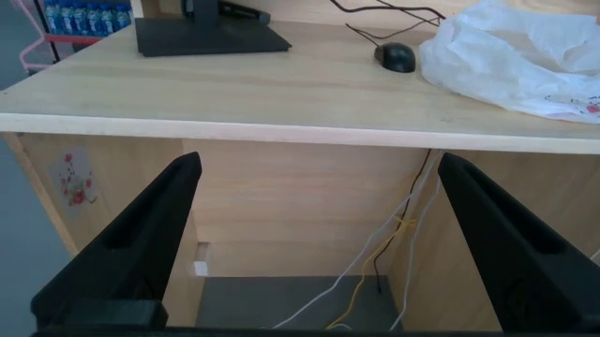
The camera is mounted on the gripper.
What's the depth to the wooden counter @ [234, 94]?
~34.5 centimeters
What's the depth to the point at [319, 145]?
~85.6 centimeters
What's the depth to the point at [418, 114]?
~34.6 centimeters
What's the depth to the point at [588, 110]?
~35.5 centimeters
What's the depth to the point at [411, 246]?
~104.3 centimeters
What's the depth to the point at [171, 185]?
~10.6 centimeters
